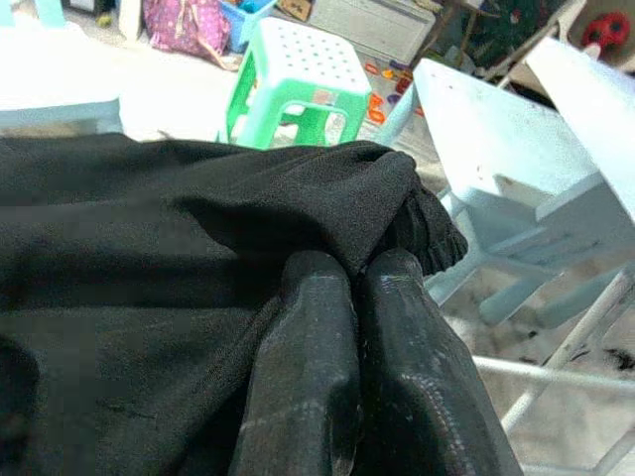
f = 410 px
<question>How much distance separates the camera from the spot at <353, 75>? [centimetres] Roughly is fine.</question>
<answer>It's roughly 92 centimetres from the lens.</answer>
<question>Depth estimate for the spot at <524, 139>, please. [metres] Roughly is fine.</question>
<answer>It's 0.98 metres away.</answer>
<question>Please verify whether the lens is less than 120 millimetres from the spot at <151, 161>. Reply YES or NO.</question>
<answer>NO</answer>
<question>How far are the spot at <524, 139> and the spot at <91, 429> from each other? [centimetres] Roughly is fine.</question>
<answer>Close to 109 centimetres.</answer>
